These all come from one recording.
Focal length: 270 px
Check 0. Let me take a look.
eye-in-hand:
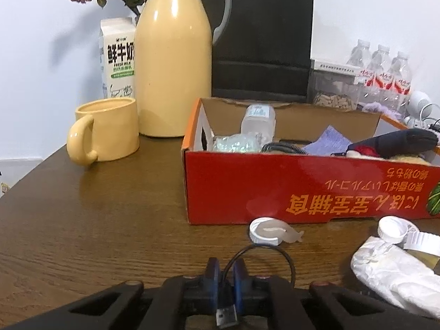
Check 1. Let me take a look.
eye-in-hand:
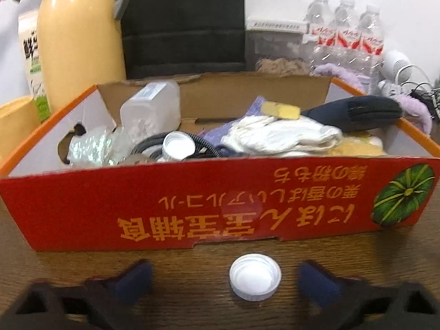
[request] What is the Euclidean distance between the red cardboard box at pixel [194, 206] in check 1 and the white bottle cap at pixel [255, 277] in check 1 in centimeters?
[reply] roughly 5.3 cm
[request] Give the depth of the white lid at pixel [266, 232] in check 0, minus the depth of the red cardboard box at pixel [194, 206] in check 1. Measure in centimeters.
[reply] 6.6 cm
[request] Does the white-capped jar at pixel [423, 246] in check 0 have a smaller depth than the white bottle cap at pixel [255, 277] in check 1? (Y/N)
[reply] N
